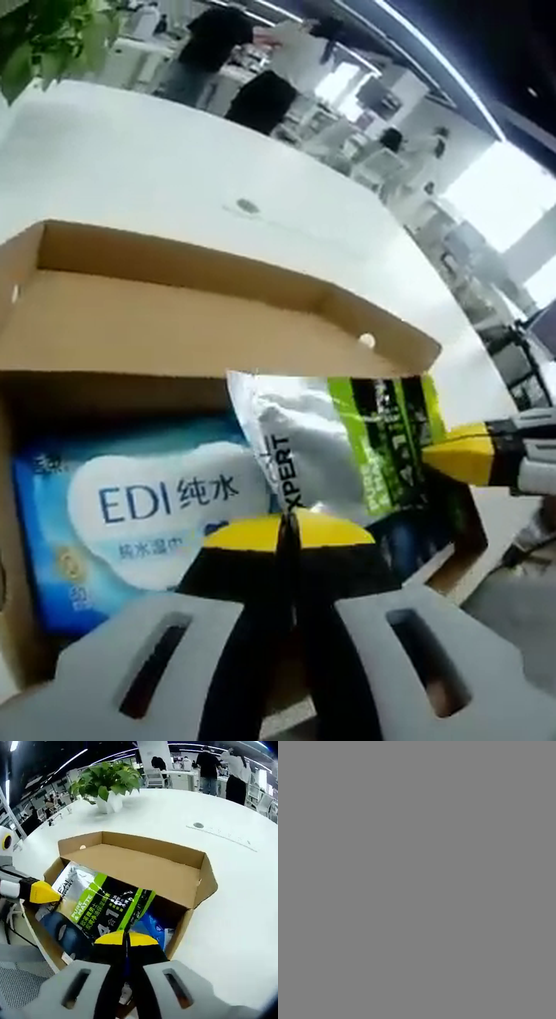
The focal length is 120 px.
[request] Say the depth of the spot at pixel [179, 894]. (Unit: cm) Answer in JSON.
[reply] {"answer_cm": 15.5}
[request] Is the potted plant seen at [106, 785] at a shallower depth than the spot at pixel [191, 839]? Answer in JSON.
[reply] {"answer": false}
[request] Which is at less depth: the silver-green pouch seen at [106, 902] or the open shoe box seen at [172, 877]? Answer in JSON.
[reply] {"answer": "silver-green pouch"}
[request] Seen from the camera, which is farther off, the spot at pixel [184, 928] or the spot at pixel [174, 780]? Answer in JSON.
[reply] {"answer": "spot at pixel [174, 780]"}
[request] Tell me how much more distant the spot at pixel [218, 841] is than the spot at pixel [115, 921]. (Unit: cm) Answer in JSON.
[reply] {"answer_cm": 18.8}
